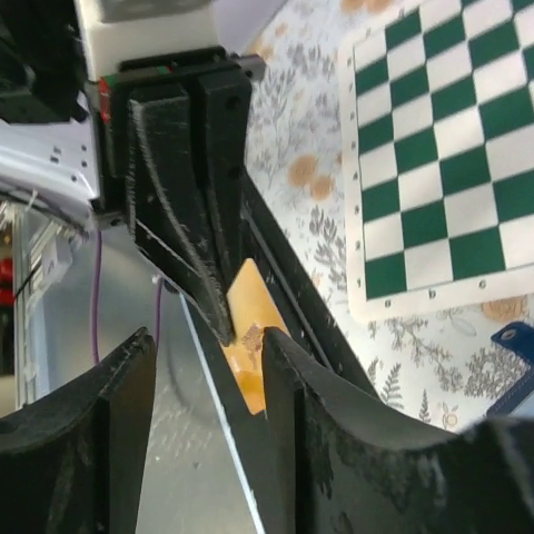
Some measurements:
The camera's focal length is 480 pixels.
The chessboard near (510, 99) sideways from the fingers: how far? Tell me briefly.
9.4 in to the right, approximately.
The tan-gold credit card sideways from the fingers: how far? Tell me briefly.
0.8 in to the right, approximately.
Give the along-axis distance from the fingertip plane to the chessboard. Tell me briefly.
10.5 in from the fingertips.
